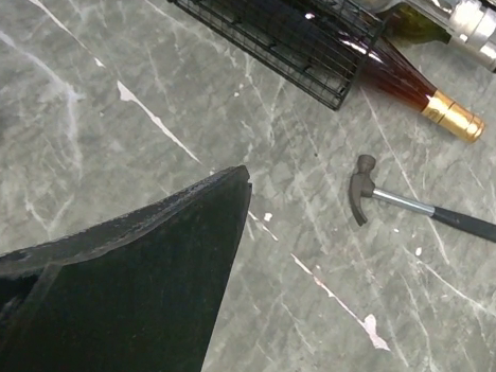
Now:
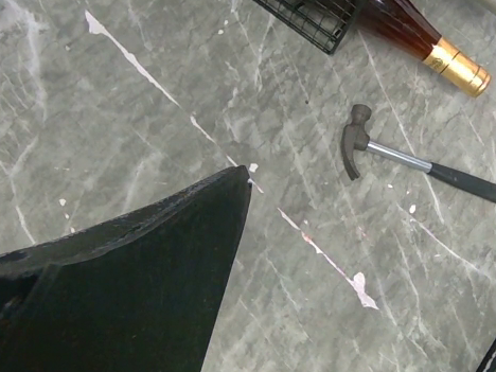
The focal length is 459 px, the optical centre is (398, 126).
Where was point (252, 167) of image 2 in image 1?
[267, 217]
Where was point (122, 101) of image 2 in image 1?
[149, 159]
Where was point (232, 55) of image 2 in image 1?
[247, 115]
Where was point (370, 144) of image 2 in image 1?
[376, 191]
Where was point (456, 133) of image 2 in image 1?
[456, 178]
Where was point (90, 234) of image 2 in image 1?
on the gripper
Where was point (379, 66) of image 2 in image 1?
[382, 119]
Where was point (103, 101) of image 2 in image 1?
[132, 160]
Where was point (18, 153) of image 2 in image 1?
[56, 210]
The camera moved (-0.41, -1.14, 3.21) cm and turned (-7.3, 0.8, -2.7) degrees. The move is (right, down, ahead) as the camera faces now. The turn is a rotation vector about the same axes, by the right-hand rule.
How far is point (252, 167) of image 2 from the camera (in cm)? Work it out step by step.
In image 1: (267, 217)
Lens distortion: small
Without the rotation = (267, 217) rotated by (7.3, -0.8, 2.7) degrees = (259, 151)
Parallax in y = 151 - 167 = -16 px
Pixels from centre = 151 - 126 = 25 px
Depth = (focal length * move down - pixels from centre * move ahead) / parallax = (459 * (-1.14) - 25 * 3.21) / (-16) = (-523.26 - 80.25) / (-16) = -603.51 / (-16) = 37.7 cm
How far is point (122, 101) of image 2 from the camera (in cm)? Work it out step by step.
In image 1: (149, 159)
Lens distortion: small
Without the rotation = (149, 159) rotated by (7.3, -0.8, 2.7) degrees = (141, 88)
Parallax in x = 141 - 122 = 19 px
Pixels from centre = 141 - 398 = -257 px
Depth = (focal length * move right - pixels from centre * move ahead) / parallax = (459 * (-0.41) - (-257) * 3.21) / 19 = (-188.19 - (-824.97)) / 19 = 636.78 / 19 = 33.5 cm
